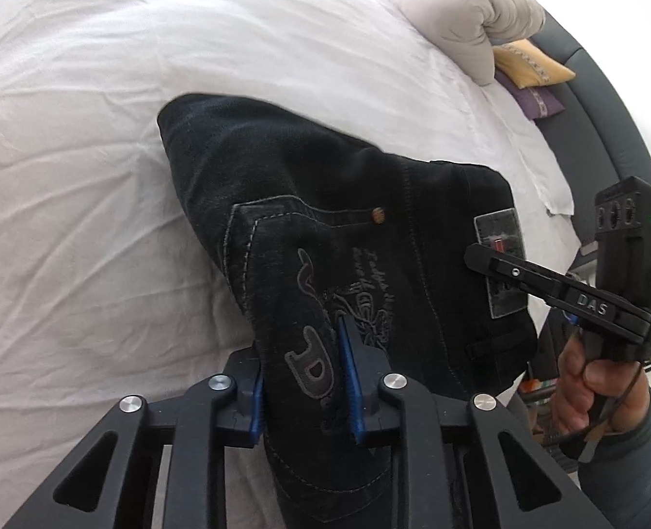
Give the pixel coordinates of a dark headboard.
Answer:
[606, 119]

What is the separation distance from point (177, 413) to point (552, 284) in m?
0.197

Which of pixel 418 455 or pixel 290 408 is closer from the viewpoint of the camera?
pixel 418 455

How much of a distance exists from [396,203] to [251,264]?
0.343 ft

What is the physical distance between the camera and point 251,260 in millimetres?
101

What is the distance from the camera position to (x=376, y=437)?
0.224 ft

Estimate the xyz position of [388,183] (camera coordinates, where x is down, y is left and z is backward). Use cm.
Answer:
(-4.7, -3.7, -17.0)

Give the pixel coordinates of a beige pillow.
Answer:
[455,17]

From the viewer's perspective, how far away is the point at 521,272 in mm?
161

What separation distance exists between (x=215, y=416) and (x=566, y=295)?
0.194 meters

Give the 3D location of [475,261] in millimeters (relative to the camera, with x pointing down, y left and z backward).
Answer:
(-1, -98, -181)

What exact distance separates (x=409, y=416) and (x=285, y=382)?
42 mm

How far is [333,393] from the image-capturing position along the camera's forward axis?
0.097 metres

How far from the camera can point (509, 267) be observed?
0.543ft

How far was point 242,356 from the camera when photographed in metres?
0.096

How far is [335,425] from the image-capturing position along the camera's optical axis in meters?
0.095

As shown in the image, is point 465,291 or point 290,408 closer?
point 290,408

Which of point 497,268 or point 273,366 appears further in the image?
point 497,268

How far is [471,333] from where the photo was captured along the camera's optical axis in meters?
0.181
